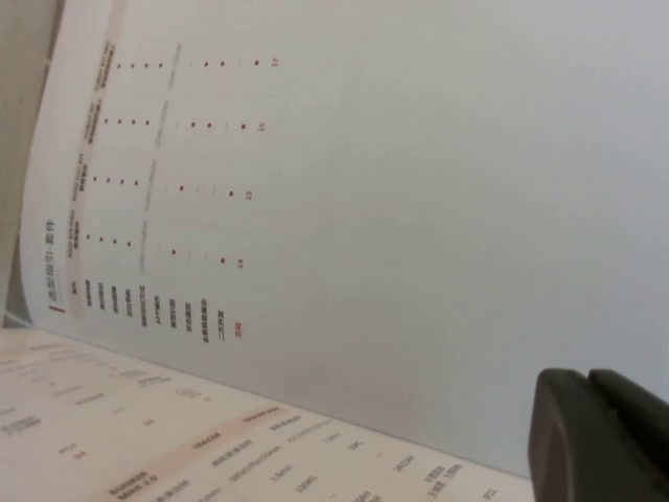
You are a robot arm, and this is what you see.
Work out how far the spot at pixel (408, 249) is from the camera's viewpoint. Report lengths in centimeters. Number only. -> 23.7
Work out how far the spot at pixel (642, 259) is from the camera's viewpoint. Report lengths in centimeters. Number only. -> 19.7
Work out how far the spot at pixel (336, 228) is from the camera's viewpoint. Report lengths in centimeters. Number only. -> 25.3
